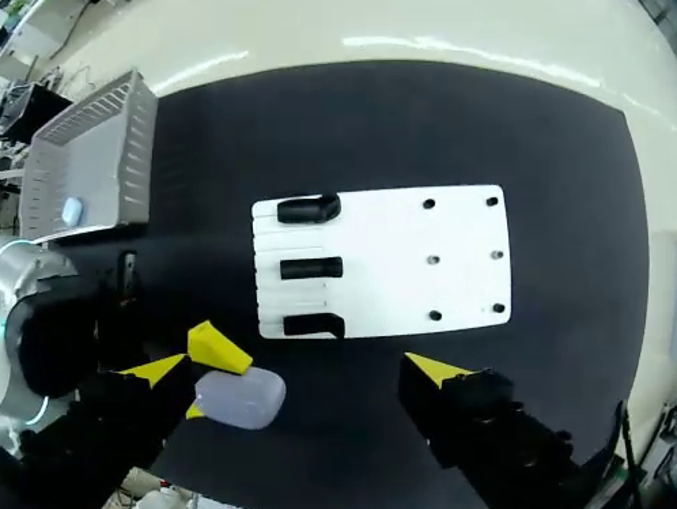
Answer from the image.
Looking at this photo, what's the depth of the case seen at (242, 398)? -> 13.5 centimeters
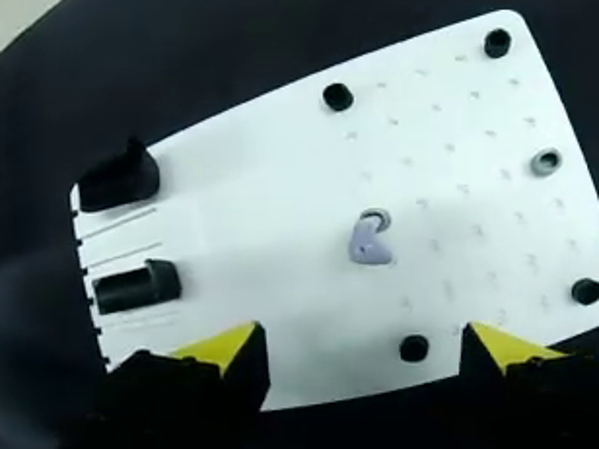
Looking at this photo, what's the depth of the spot at pixel (576, 131)? -> 15.6 centimeters
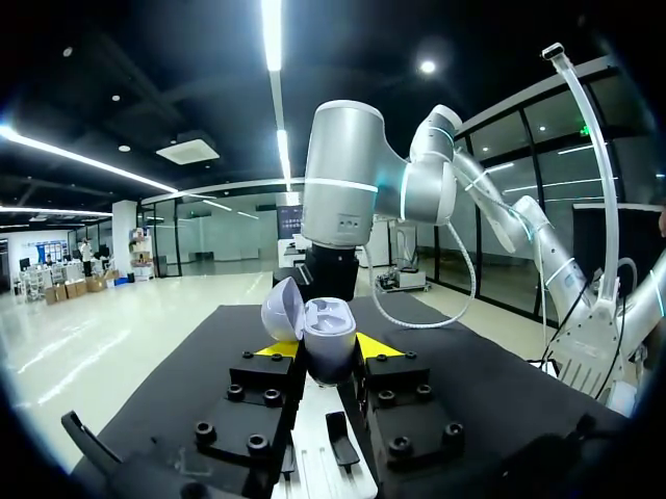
Looking at this photo, what's the depth of the open earbud case seen at (317, 336)? -> 8.9 centimeters
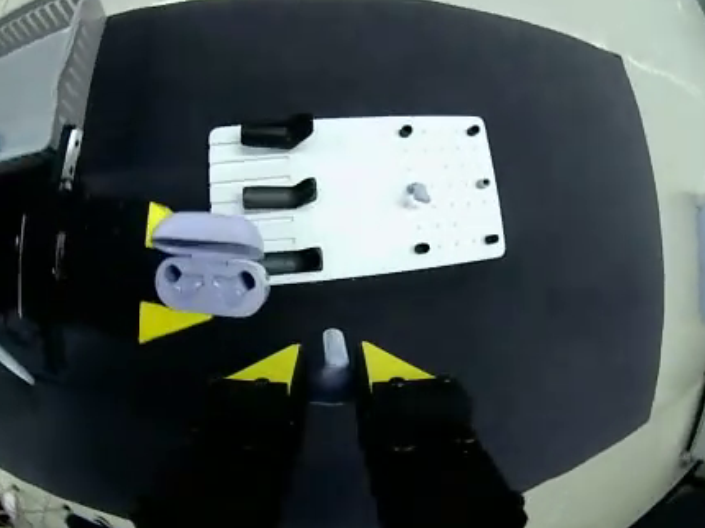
Looking at this photo, what's the depth of the spot at pixel (597, 182)? -> 37.8 centimeters
